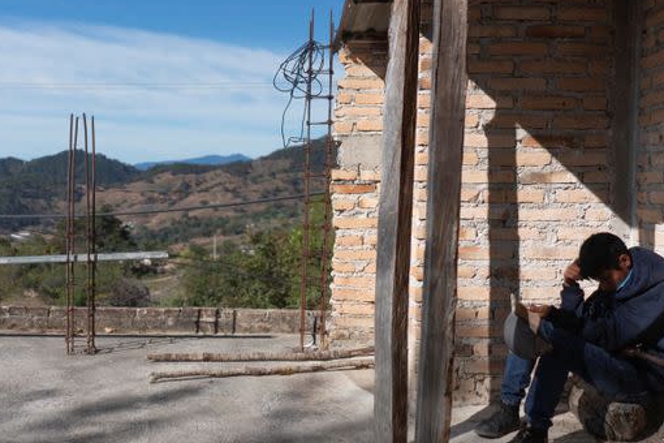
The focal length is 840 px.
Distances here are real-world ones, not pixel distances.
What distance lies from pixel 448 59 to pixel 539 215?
1.82 meters

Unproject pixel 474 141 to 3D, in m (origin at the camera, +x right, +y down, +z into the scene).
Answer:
(0.83, -0.47, 4.92)

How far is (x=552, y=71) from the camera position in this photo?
4.93 m

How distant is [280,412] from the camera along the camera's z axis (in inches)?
202

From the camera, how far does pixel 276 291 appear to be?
44.1 feet

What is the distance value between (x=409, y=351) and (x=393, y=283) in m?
1.16

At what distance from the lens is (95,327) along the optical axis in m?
8.36

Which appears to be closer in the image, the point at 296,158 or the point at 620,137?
the point at 620,137

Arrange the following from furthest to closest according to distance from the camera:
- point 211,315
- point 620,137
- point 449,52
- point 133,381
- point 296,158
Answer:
point 296,158 → point 211,315 → point 133,381 → point 620,137 → point 449,52

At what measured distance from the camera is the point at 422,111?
16.1 ft

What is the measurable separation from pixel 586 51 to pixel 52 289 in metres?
13.9

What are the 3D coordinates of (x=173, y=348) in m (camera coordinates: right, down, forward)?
(-1.38, 1.11, 7.32)

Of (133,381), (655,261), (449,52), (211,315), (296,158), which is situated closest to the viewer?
(449,52)

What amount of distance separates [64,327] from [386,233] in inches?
203

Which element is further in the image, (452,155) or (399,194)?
(399,194)

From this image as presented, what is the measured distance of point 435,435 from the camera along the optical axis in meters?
3.50

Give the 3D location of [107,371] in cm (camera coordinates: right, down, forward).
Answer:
(-170, 114, 630)

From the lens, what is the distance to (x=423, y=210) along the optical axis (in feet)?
16.1

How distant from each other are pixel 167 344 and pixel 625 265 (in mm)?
4612

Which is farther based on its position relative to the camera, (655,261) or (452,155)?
(655,261)

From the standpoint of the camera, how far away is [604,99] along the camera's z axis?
4931mm

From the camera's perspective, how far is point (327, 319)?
7.56 m

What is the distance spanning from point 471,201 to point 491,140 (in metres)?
0.38
